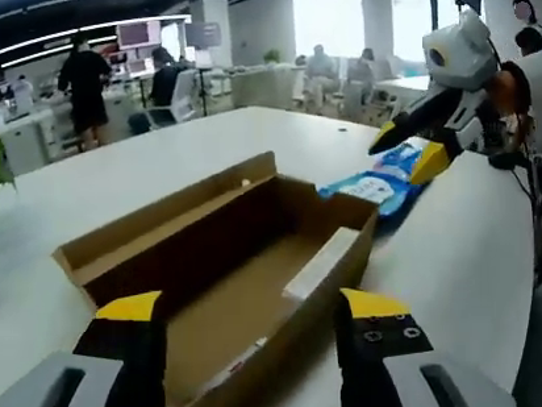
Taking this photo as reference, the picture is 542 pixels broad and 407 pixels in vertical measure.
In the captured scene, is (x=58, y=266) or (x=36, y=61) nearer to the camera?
(x=58, y=266)

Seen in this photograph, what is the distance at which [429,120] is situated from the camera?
27.3 cm

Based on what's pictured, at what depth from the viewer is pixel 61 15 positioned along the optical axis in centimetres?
336.6

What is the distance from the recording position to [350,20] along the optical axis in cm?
411.7

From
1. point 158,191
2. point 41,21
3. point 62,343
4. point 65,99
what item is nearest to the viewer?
point 62,343

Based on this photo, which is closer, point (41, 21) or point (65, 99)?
point (65, 99)

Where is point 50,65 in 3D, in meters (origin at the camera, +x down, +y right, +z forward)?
(-2.849, -4.760, 4.019)

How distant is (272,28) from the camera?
16.881 feet

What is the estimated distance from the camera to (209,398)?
0.141 meters

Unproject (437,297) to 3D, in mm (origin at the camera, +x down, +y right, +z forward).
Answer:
(118, 202, 281)

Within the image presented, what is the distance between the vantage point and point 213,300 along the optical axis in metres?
0.303

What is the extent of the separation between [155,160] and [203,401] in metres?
0.683

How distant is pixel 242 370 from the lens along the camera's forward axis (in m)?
0.160

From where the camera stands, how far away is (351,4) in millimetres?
3950

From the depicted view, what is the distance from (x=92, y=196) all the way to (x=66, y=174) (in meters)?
0.247

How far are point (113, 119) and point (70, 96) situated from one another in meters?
0.563

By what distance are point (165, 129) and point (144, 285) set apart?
2.867 ft
